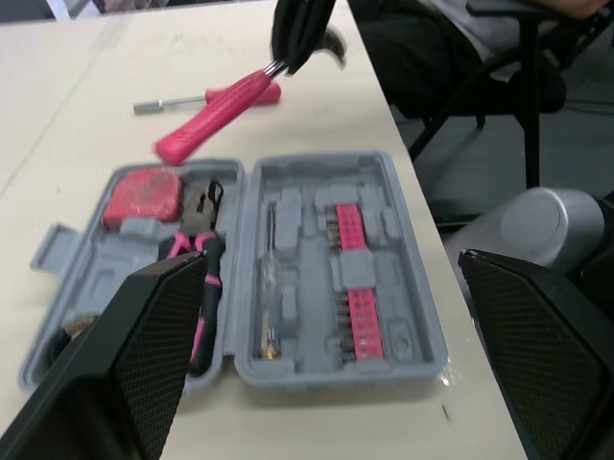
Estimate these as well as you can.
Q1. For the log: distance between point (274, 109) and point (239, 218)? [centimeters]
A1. 18.5

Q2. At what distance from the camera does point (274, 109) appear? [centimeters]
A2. 42.6

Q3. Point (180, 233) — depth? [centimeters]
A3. 28.0

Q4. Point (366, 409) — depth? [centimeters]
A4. 21.3

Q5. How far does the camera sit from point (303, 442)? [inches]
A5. 8.1

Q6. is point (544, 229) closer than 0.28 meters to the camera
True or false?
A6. False

